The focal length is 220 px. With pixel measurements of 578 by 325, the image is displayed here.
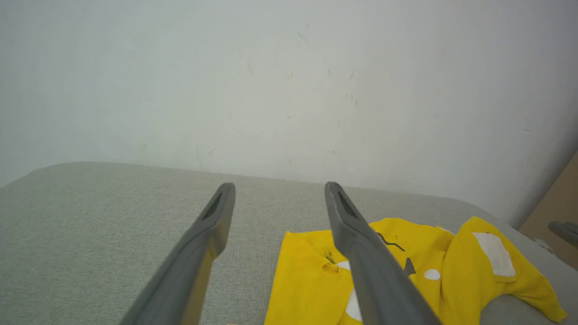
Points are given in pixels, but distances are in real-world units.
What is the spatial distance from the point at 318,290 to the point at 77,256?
0.266m

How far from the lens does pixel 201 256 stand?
0.070 metres

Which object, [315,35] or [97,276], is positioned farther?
[315,35]

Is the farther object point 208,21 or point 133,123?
point 133,123

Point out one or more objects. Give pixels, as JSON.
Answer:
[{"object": "garment", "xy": [409, 269]}]

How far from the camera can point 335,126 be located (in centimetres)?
64.5

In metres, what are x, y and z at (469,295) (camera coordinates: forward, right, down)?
(0.250, 0.214, 0.161)

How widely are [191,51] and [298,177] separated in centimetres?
44.5

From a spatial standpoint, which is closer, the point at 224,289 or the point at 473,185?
the point at 224,289

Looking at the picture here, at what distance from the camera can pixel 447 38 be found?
0.584 meters

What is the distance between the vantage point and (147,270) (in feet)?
0.771

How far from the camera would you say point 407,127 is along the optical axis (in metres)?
0.674

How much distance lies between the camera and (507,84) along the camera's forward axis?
2.150 feet

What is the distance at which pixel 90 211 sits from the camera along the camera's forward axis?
305mm

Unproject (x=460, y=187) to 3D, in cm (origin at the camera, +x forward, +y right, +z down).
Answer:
(79.7, 63.5, 10.6)

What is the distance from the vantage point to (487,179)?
79.9cm

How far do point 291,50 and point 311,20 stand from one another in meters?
0.084

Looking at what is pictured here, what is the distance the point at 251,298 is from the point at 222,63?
0.507 m
